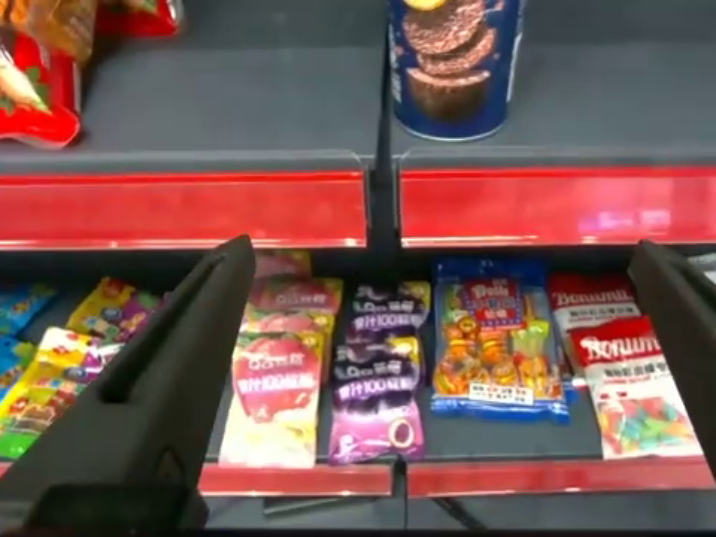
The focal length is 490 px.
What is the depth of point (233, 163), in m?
0.25
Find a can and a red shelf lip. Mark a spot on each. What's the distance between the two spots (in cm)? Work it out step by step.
Can: at (455, 36), depth ≈ 21.9 cm
Red shelf lip: at (437, 479), depth ≈ 55.8 cm
Difference in the image plane ≈ 33.6 cm
Depth difference = 55.8 - 21.9 = 33.9 cm
Total distance = √(difference in the image plane² + depth difference²) = √(33.6² + 33.9²) = 47.7 cm
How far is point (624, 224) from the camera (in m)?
0.25
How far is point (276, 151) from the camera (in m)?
0.25
